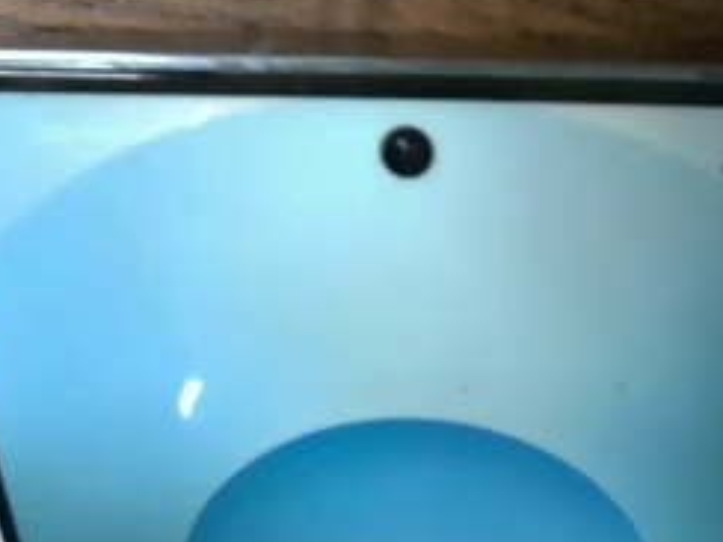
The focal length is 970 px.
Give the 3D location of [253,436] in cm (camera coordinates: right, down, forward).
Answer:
(-0.8, 1.3, 7.7)

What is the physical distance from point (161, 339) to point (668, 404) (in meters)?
0.039

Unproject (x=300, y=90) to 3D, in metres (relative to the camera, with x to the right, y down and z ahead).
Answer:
(-0.004, -0.013, 0.070)

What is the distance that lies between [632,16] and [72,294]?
46mm

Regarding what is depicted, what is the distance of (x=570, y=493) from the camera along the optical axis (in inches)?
2.98

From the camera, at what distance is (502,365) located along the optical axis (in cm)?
7.2

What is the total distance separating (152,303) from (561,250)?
0.031m

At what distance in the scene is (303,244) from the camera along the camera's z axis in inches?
2.77

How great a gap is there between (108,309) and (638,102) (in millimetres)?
42

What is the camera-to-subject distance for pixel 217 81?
70 millimetres

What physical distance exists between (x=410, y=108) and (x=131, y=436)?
1.36 inches

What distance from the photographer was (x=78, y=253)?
7.4cm

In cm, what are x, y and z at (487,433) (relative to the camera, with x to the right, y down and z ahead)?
(1.0, 1.3, 7.4)

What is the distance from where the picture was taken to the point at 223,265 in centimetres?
7.2

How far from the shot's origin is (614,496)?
76mm

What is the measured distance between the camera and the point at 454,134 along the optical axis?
6.7cm

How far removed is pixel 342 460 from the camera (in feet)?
0.253
